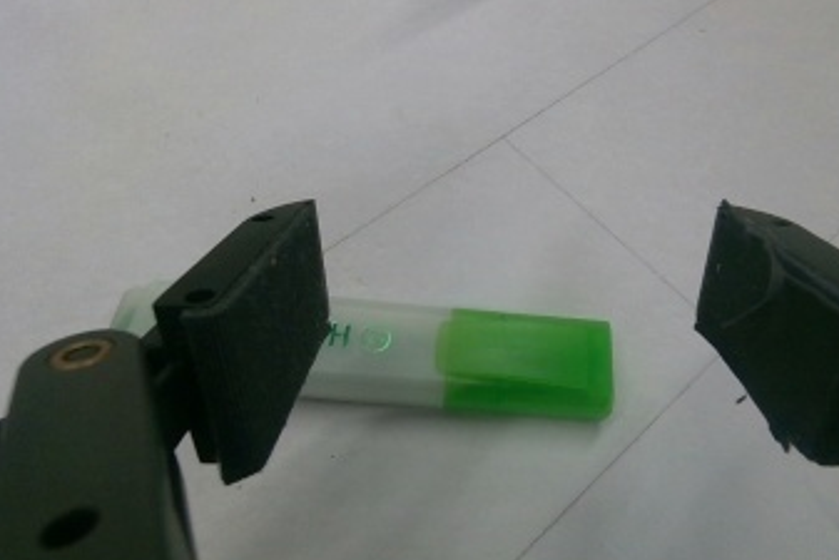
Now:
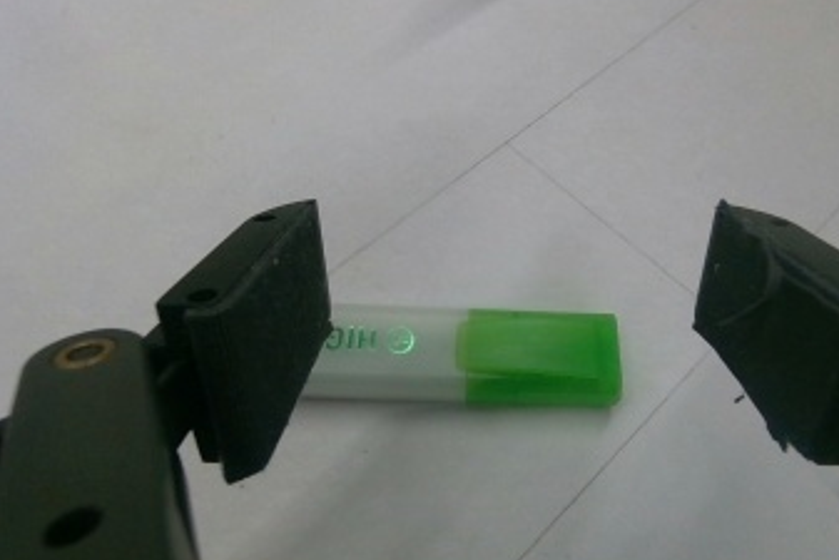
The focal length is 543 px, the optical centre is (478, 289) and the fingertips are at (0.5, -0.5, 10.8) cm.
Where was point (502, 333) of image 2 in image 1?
[487, 336]
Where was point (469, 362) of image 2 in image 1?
[449, 365]
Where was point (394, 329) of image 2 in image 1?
[370, 326]
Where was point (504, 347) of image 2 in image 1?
[488, 350]
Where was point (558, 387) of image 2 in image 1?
[545, 396]
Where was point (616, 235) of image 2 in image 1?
[613, 238]
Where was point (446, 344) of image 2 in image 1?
[426, 345]
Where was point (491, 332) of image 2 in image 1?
[475, 333]
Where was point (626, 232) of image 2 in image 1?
[624, 236]
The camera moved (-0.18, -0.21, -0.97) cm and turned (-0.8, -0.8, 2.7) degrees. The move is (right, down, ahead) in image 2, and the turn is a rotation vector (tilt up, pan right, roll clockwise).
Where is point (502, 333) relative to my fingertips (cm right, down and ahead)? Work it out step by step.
Same point in image 1: (487, 336)
Lens distortion: small
Without the rotation = (487, 336) rotated by (0.8, 0.8, -2.7) degrees = (497, 328)
Shift in x = 497 - 502 = -5 px, too small to triangulate
Depth by eye ≈ 14.3 cm
Right of the camera = (x - centre x) * depth / focal length = (502 - 478) * 14.3 / 543 = 0.6 cm
Down from the camera = (y - centre y) * depth / focal length = (333 - 289) * 14.3 / 543 = 1.2 cm
From the fingertips = (right, down, depth) - fingertips = (0.6, 1.2, 14.3) - (0.5, -0.5, 10.8) = (0.1, 1.7, 3.5) cm
If I closed now, would that point be between the fingertips? no
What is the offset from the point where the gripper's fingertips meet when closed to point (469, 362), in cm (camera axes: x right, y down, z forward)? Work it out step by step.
Same point in image 1: (449, 365)
Lens distortion: small
Without the rotation = (449, 365) rotated by (0.8, 0.8, -2.7) degrees = (460, 358)
Shift in x = 460 - 469 = -9 px, too small to triangulate
Depth by eye ≈ 13.9 cm
Right of the camera = (x - centre x) * depth / focal length = (469 - 478) * 13.9 / 543 = -0.2 cm
Down from the camera = (y - centre y) * depth / focal length = (362 - 289) * 13.9 / 543 = 1.9 cm
From the fingertips = (right, down, depth) - fingertips = (-0.2, 1.9, 13.9) - (0.5, -0.5, 10.8) = (-0.7, 2.4, 3.1) cm
If I closed now, would that point be between the fingertips? no
